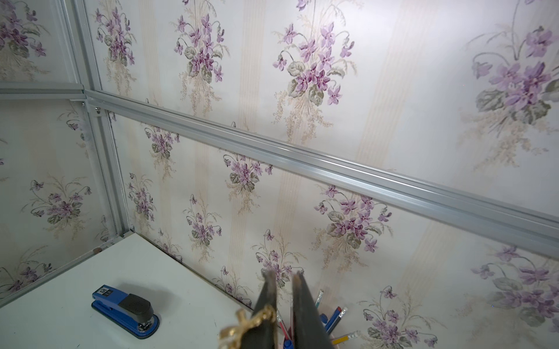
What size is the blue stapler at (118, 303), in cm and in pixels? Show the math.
Physical span ≈ 15.0 cm
Edge pixels: (98, 289), (156, 329)
Apparent span = √((156 - 98)² + (329 - 289)²) = 70 px
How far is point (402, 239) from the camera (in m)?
0.303
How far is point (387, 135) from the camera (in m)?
0.271
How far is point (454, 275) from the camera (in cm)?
28.6
